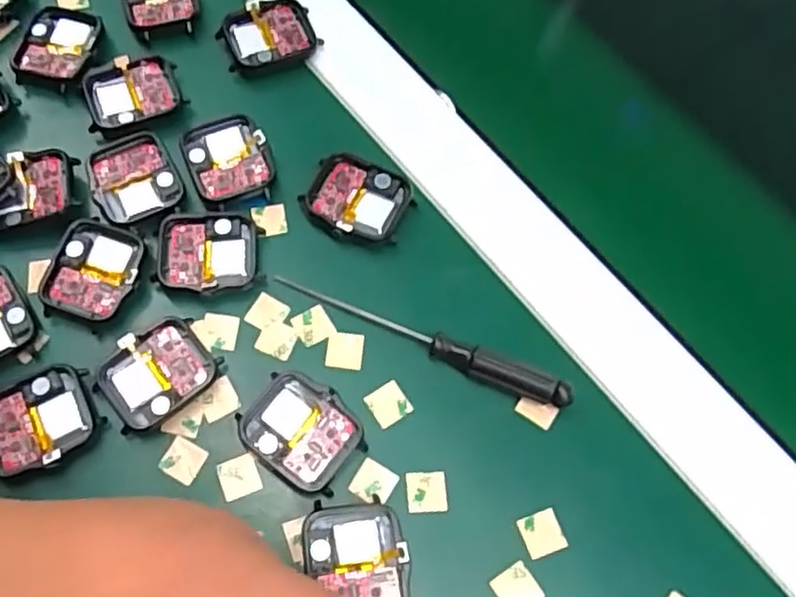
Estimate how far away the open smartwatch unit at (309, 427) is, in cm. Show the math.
Edge pixels: (237, 420), (330, 494)
Physical size ≈ 4.8 cm
Apparent size = sqrt((330 - 237)^2 + (494 - 420)^2) = 119 px
Focal length ≈ 680 px
Distance from the camera = focal length * physical size / apparent size = 680 * 4.8 / 119 = 27.4 cm
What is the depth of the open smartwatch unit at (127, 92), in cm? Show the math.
Edge pixels: (87, 108), (176, 79)
Physical size ≈ 4.5 cm
Apparent size = sqrt((176 - 87)^2 + (108 - 79)^2) = 94 px
Distance from the camera = focal length * physical size / apparent size = 680 * 4.5 / 94 = 32.6 cm
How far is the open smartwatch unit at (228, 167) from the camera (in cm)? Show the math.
Edge pixels: (218, 120), (239, 202)
Physical size ≈ 3.9 cm
Apparent size = sqrt((239 - 218)^2 + (202 - 120)^2) = 85 px
Distance from the camera = focal length * physical size / apparent size = 680 * 3.9 / 85 = 31.2 cm
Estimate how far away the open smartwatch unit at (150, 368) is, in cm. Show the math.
Edge pixels: (110, 405), (197, 338)
Physical size ≈ 4.6 cm
Apparent size = sqrt((197 - 110)^2 + (405 - 338)^2) = 110 px
Distance from the camera = focal length * physical size / apparent size = 680 * 4.6 / 110 = 28.4 cm
